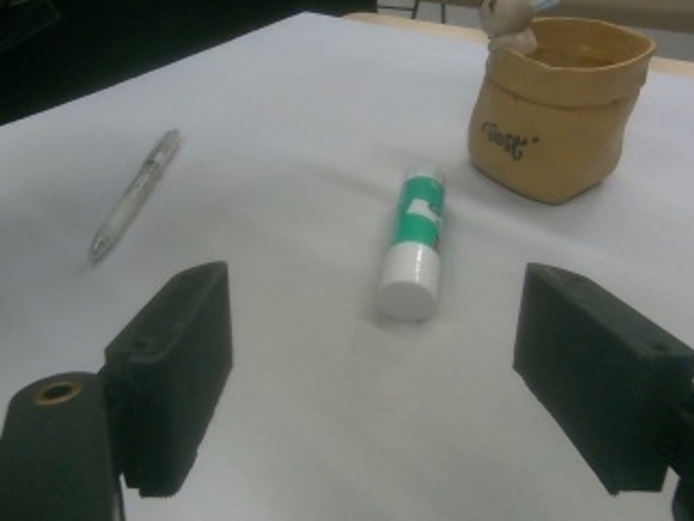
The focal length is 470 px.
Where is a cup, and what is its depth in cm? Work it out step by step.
Location: (554, 111)
Edge pixels: (484, 81), (624, 129)
Span in the image = √((624 − 484)² + (129 − 81)²) = 148 px
Physical span ≈ 7.5 cm
Distance from the camera = focal length × physical span / span in the image = 470 × 7.5 / 148 = 23.8 cm
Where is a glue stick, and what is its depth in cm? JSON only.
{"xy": [415, 242], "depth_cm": 21.4}
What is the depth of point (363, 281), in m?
0.234
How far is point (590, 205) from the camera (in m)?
0.262
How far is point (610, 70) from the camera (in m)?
0.212
